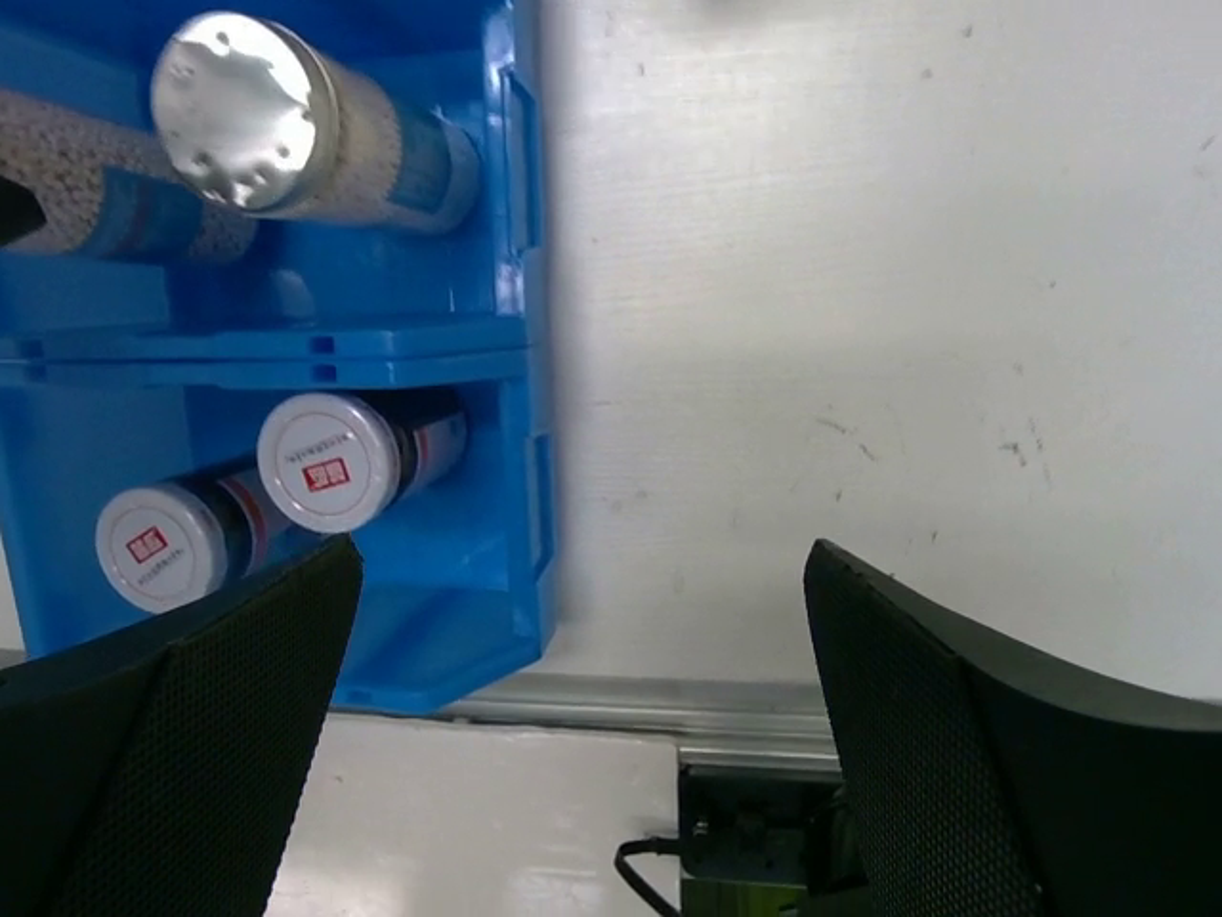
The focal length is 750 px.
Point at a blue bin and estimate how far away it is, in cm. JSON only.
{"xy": [142, 373], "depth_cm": 30.6}
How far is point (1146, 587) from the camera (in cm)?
36.1
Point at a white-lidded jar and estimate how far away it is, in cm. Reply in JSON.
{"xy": [340, 457], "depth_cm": 31.2}
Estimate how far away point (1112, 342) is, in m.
0.34
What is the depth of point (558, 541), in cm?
41.1
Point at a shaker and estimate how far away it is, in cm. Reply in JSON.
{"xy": [281, 134], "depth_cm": 22.9}
